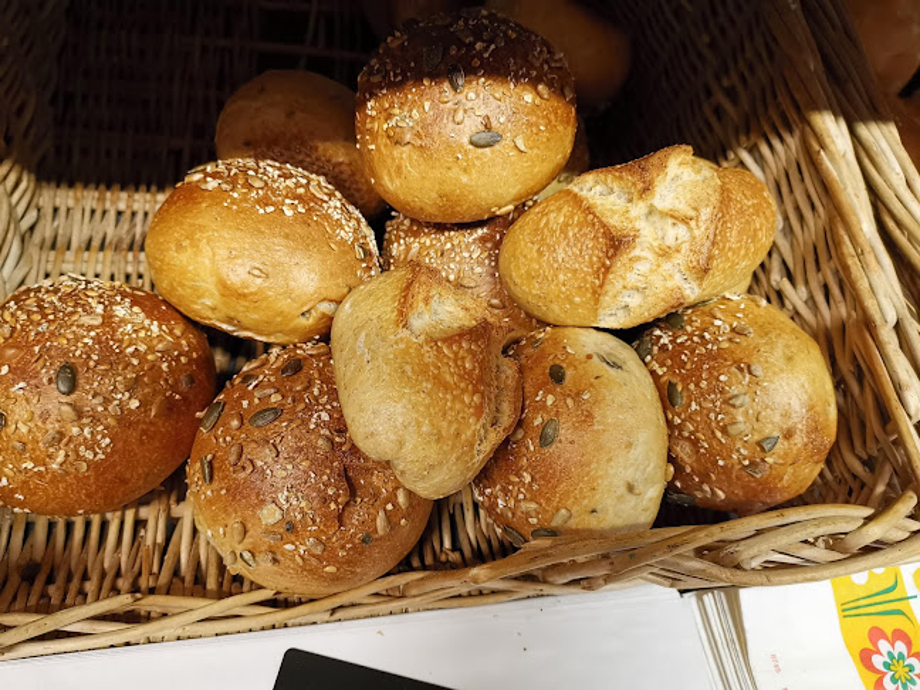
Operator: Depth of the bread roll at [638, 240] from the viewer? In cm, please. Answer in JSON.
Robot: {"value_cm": 31.1}
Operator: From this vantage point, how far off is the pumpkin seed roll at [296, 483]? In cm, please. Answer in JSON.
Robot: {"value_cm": 31.0}
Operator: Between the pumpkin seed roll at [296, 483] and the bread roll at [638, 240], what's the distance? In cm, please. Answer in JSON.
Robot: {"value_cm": 15.8}
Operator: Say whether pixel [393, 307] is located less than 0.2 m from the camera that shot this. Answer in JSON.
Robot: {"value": false}
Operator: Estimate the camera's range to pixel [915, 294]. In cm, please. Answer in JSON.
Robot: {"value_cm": 32.8}
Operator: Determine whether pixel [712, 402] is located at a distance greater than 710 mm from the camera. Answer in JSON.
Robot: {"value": false}
